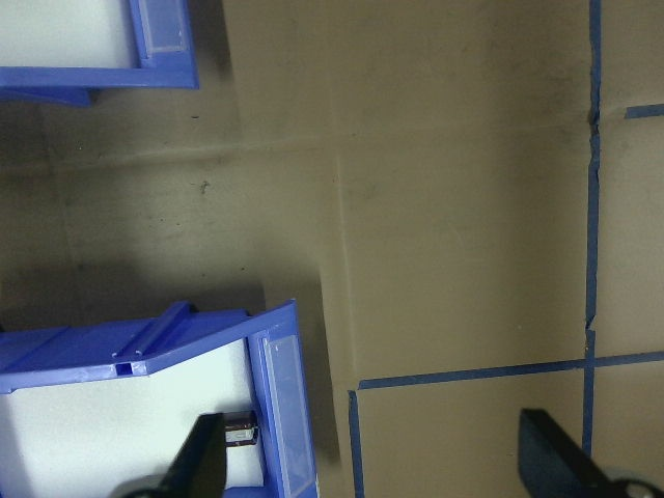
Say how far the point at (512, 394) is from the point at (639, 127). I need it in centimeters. 27.8
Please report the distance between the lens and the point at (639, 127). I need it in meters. 0.429
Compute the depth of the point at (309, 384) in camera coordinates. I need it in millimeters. 473
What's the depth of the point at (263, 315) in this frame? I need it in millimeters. 393
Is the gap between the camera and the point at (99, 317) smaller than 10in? no
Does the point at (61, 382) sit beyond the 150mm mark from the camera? yes
